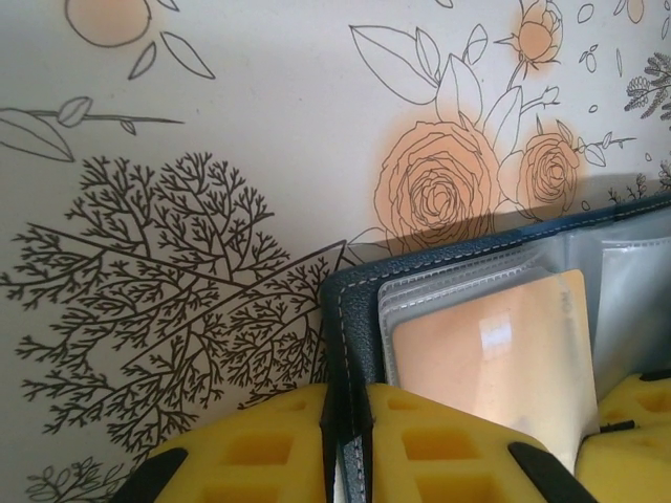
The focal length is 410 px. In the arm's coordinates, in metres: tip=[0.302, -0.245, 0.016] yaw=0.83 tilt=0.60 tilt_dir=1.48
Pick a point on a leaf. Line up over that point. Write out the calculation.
Leaf: at (26, 133)
Going straight down, the gripper lands at: (346, 401)
Error right in the image ≈ -0.055 m
Error up in the image ≈ 0.057 m
Image right, in the arm's axes = (cos(yaw), sin(yaw)) = (cos(0.83), sin(0.83)) = (0.675, 0.738)
Image up, in the arm's axes = (-sin(yaw), cos(yaw)) = (-0.738, 0.675)
Move = error right * image right + error up * image up = -0.055 * (0.675, 0.738) + 0.057 * (-0.738, 0.675) = (-0.079, -0.002) m
New position = tip + move = (0.302, -0.245) + (-0.079, -0.002) = (0.223, -0.247) m
Distance to move = sqrt((-0.079)^2 + (-0.002)^2) = 0.079 m
Lined up to begin with (within 0.02 m)? 0.079 >= 0.02, so no
